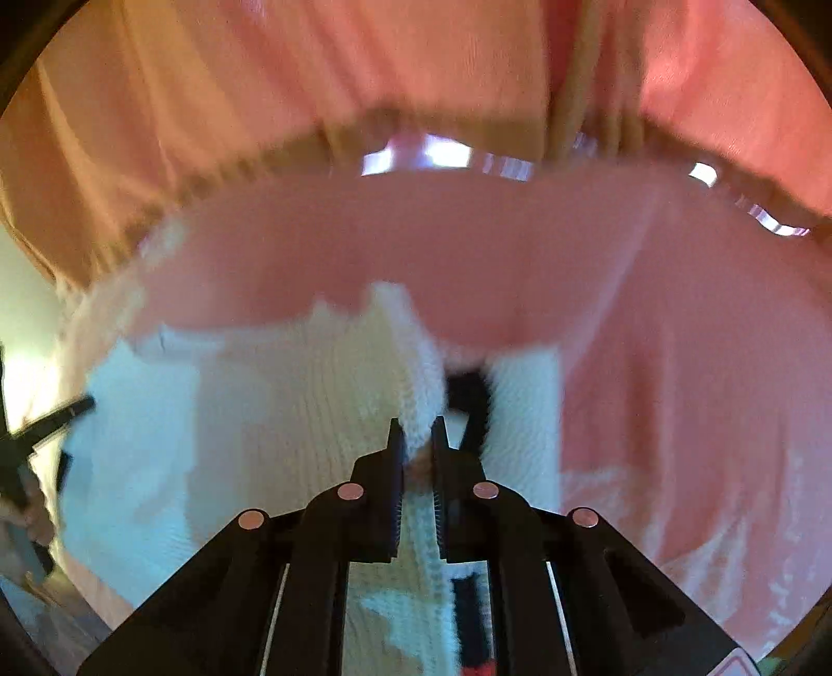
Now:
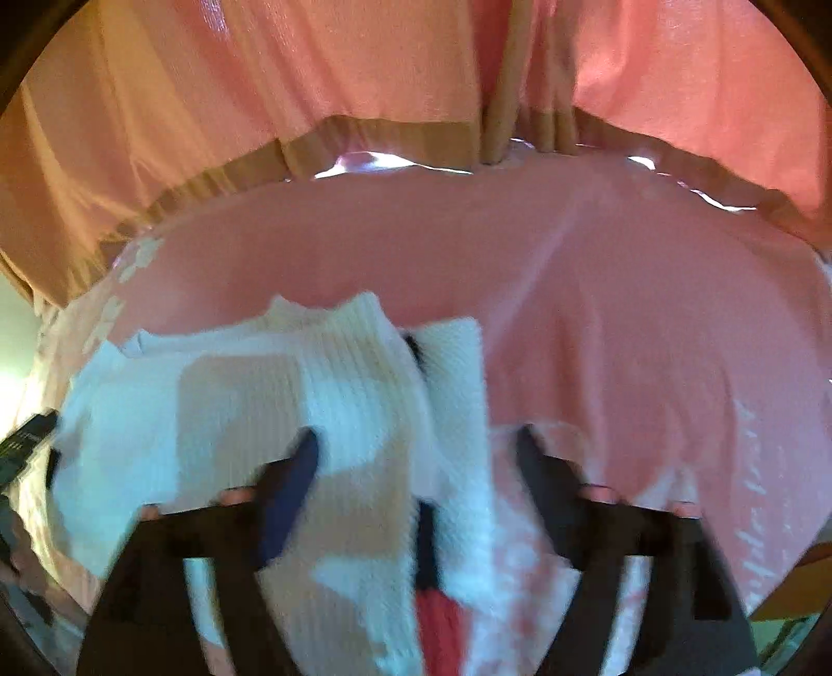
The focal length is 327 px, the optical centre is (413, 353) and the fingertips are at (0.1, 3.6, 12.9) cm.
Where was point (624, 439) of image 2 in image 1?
[688, 486]
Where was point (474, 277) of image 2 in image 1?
[541, 295]
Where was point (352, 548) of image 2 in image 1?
[398, 588]
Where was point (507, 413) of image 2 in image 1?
[577, 454]
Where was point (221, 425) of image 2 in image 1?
[248, 446]
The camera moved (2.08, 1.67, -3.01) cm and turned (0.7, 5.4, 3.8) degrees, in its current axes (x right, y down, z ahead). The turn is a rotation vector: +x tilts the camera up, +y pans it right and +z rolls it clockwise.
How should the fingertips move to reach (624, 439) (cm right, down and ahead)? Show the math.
Match in image 1: (688, 486)
Lens distortion: too large to triangulate
Estimated depth ≈ 18.2 cm
Right of the camera ≈ 14.3 cm
Down from the camera ≈ 5.8 cm
Offset = (right, down, depth) - fingertips = (14.3, 5.8, 18.2) - (0.1, 3.6, 12.9) = (14.2, 2.2, 5.3) cm
Between the fingers? no
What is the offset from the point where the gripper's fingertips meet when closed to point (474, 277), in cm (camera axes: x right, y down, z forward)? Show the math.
Match in image 1: (541, 295)
Lens distortion: too large to triangulate
Estimated depth ≈ 27.2 cm
Right of the camera ≈ 5.2 cm
Down from the camera ≈ -6.5 cm
Offset = (right, down, depth) - fingertips = (5.2, -6.5, 27.2) - (0.1, 3.6, 12.9) = (5.1, -10.1, 14.3) cm
Between the fingers? no
